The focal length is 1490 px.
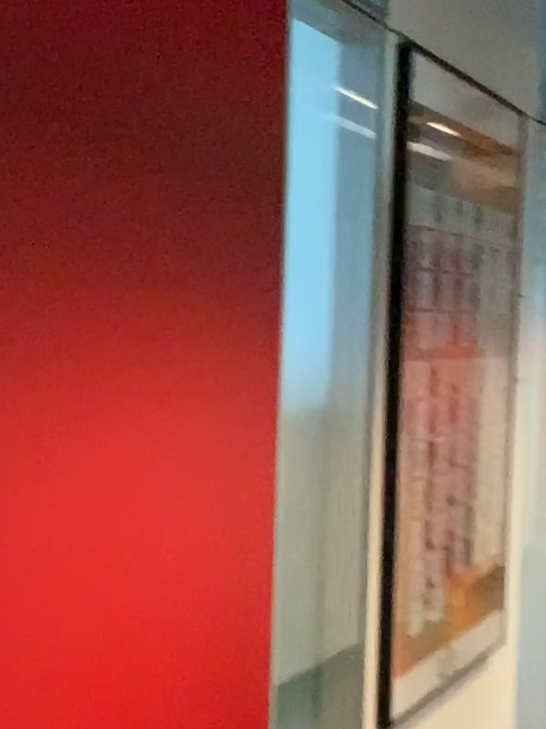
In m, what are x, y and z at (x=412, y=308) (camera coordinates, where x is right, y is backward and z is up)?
(0.28, -2.95, 0.11)

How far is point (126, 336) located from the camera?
189cm

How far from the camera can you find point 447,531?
3117mm

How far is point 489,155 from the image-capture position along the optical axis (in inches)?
137

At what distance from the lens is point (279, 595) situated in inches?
106

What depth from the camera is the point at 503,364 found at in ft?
12.9

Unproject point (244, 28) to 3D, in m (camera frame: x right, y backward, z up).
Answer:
(-0.04, -2.21, 0.49)

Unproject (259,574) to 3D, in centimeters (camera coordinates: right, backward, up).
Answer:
(-2, -231, -33)

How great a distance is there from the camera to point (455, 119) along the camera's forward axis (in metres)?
3.17

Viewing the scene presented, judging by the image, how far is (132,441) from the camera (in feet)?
6.27

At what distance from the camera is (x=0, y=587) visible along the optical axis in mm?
1620

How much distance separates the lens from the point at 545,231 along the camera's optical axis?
432 cm
